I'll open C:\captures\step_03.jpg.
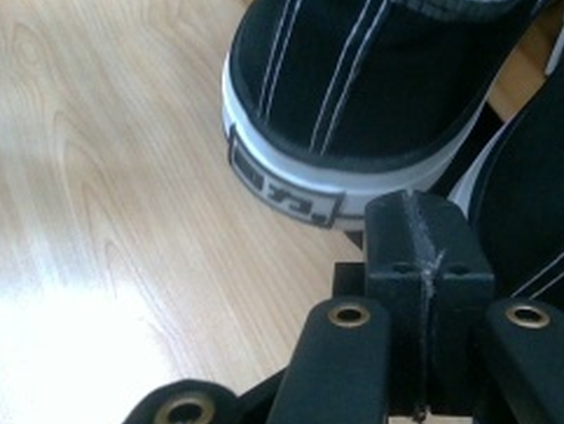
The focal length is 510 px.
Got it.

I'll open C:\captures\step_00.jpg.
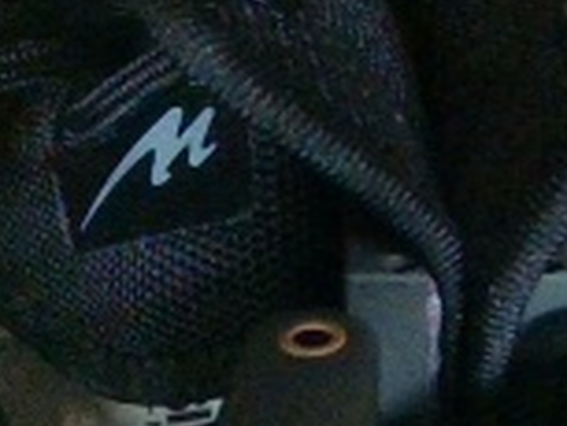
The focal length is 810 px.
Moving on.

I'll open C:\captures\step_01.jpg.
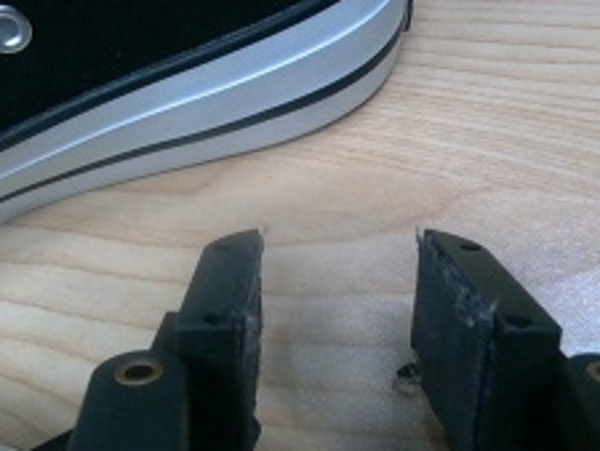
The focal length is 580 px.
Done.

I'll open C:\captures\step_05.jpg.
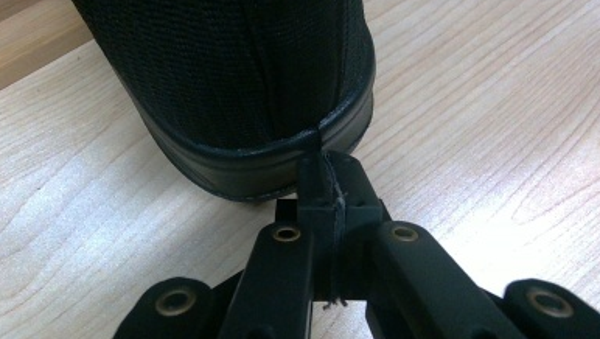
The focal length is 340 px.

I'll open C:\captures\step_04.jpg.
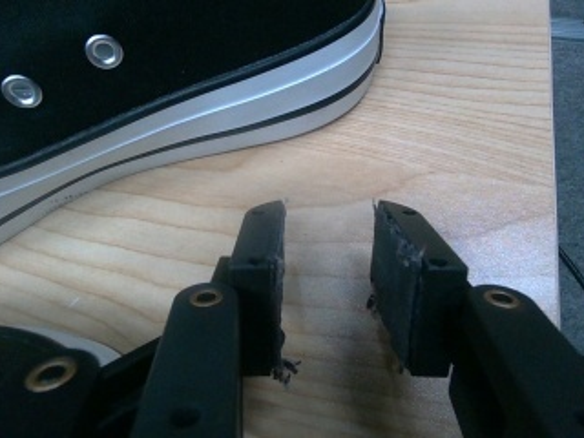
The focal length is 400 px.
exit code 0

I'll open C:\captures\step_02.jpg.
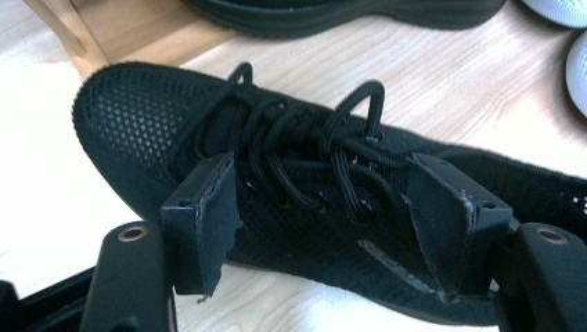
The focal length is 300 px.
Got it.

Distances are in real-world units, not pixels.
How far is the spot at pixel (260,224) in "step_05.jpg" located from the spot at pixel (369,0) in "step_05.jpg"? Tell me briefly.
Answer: 11.8cm or so.
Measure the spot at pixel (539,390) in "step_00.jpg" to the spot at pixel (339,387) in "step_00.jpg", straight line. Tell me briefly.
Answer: It comes to 2.5cm.
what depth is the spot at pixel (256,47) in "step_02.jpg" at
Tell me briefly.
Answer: Its depth is about 23.3cm.
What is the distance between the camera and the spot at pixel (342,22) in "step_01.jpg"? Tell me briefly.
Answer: Its depth is about 12.2cm.
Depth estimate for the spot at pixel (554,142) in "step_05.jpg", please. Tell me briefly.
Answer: 14.9cm.
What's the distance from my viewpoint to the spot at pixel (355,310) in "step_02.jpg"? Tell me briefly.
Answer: Roughly 18.7cm.
